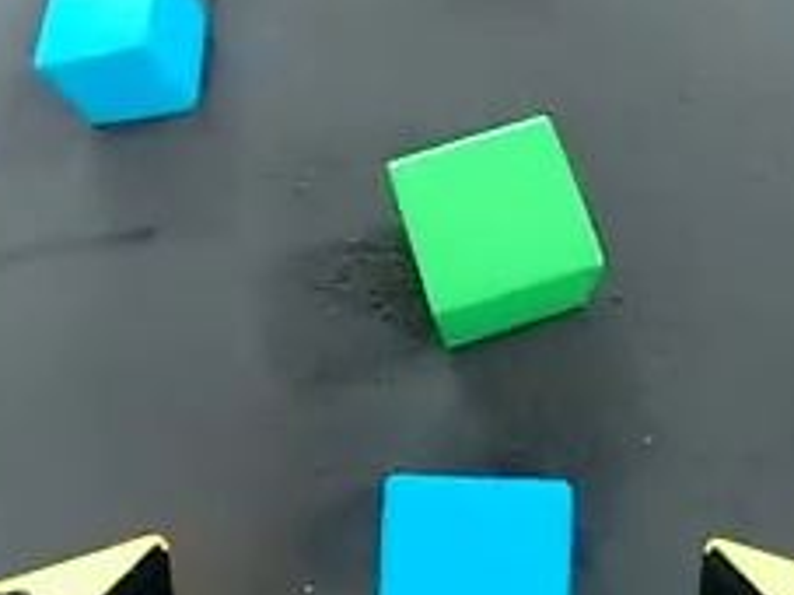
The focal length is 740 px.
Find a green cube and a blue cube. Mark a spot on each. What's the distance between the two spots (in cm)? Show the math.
Green cube: at (494, 215), depth: about 12.6 cm
Blue cube: at (473, 544), depth: about 11.0 cm
Offset in the image plane: about 5.2 cm
Depth offset = 12.6 - 11.0 = 1.6 cm
Distance = sqrt(offset in the image plane^2 + depth offset^2) = sqrt(5.2^2 + 1.6^2) = 5.4 cm
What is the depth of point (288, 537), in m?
0.141
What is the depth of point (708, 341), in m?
0.144
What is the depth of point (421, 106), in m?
0.164
